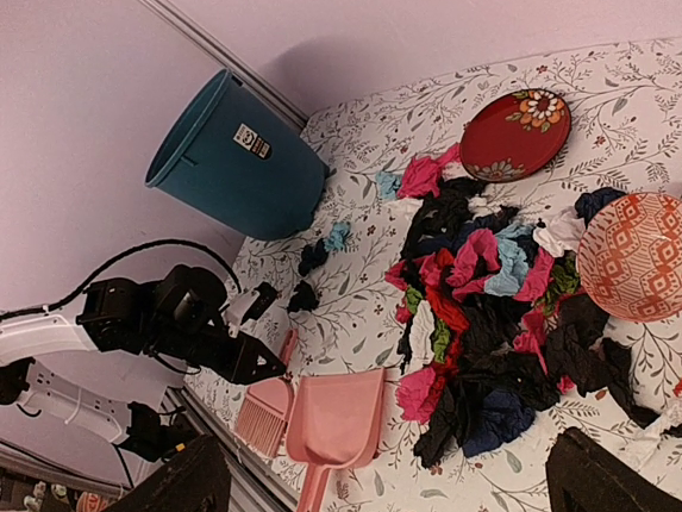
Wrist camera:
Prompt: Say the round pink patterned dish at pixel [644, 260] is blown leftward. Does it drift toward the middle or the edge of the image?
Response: The middle

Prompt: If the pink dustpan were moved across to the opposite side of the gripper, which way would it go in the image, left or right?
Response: Right

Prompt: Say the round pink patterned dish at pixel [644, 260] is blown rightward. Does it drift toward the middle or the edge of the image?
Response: The edge

